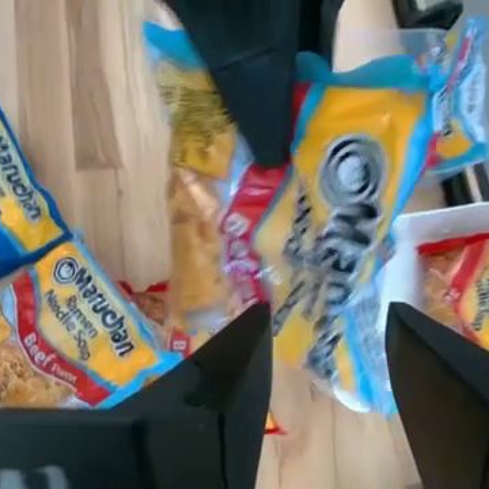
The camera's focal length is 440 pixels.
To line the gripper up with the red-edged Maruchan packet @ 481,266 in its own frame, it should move 15.0 cm to the right and 8.9 cm down.
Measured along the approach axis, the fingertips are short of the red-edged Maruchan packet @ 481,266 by 24.1 cm.
